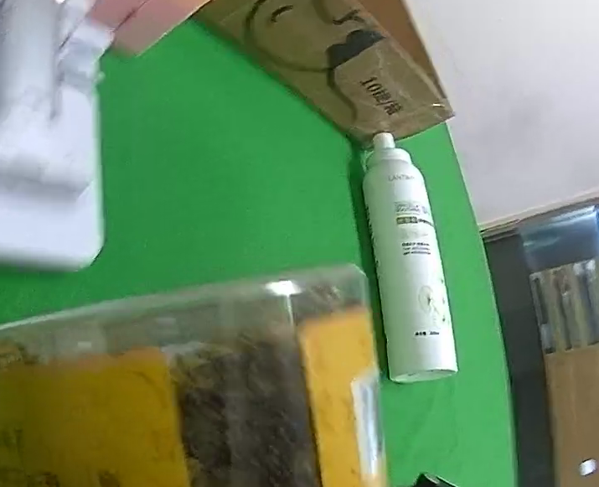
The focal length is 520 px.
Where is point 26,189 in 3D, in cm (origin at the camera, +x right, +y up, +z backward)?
(-7.1, 1.7, -12.2)

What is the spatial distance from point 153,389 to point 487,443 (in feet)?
1.728

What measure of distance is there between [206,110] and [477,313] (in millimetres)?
452

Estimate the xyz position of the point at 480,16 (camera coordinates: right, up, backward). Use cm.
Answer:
(52.7, 65.6, -129.9)

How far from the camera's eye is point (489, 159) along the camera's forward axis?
1954 mm

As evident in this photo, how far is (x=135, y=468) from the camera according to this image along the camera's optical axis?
0.064m

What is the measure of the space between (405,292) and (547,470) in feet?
7.175

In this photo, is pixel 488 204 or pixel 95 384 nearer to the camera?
pixel 95 384

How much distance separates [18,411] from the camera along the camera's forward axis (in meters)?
0.068

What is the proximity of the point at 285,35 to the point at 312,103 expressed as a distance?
2.74 inches

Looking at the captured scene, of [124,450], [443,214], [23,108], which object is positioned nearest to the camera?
[124,450]

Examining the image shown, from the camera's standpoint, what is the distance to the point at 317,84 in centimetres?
32.4

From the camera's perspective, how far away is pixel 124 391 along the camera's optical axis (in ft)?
0.215

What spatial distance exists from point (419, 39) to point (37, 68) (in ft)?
1.170

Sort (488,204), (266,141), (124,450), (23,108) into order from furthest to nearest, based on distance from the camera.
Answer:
(488,204) > (266,141) > (23,108) > (124,450)

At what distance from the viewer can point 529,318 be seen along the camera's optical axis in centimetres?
228.4

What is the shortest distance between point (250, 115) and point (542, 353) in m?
2.301

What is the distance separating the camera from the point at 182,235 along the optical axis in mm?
201

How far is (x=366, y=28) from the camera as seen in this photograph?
0.279 metres

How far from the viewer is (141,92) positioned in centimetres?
20.8

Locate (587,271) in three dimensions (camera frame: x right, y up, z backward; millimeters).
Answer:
(1367, -58, -2163)

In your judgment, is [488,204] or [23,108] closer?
[23,108]

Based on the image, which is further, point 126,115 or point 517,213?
point 517,213
